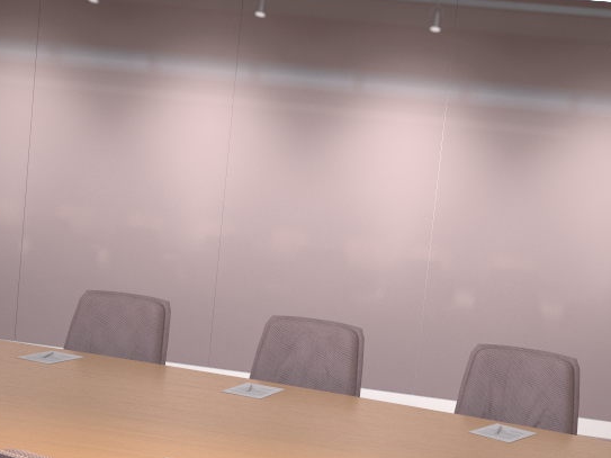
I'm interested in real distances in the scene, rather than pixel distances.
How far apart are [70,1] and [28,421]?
5.13 m

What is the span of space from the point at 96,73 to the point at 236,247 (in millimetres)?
1676

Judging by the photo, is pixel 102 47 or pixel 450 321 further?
pixel 102 47

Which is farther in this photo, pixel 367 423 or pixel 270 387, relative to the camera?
pixel 270 387

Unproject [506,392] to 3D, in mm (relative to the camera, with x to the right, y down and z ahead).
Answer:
(882, 714, 4302)

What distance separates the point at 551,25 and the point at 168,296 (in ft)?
11.2

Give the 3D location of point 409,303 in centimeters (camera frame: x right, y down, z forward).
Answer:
(75, 54, 720)

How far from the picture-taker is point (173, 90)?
7.51 metres

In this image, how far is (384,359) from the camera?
23.8ft

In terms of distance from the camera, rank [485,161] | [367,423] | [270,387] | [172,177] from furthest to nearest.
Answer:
[172,177]
[485,161]
[270,387]
[367,423]

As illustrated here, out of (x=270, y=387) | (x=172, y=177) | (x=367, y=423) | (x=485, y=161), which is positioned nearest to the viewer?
(x=367, y=423)

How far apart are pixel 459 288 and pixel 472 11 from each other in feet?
6.43

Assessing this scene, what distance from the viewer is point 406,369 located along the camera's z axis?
7.21m

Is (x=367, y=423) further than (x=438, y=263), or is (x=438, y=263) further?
(x=438, y=263)

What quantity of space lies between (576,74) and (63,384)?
4.56 m

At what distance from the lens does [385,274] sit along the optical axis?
7231mm

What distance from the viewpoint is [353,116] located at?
7.25m

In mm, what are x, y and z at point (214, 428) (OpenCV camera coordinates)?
(-300, 656, 3281)

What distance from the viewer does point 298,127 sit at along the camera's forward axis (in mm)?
7330

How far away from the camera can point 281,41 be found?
7338mm

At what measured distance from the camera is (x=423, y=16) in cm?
713

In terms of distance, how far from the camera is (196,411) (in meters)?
3.49

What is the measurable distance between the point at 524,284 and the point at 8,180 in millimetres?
3977
